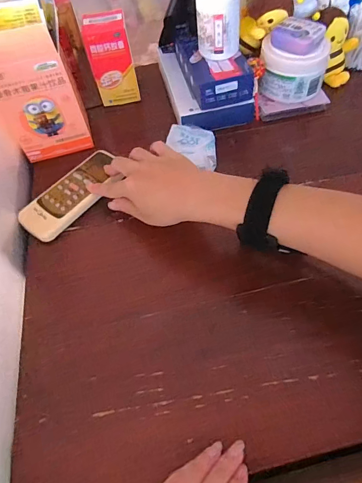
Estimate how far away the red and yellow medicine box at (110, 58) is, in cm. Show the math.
Opposite edges: (98, 12), (118, 105)
Physical size ≈ 13.5 cm
Size in the image = √((118 - 98)² + (105 - 12)²) = 95 px
Focal length ≈ 350 px
Depth = focal length · physical size / size in the image = 350 · 13.5 / 95 = 49.7 cm
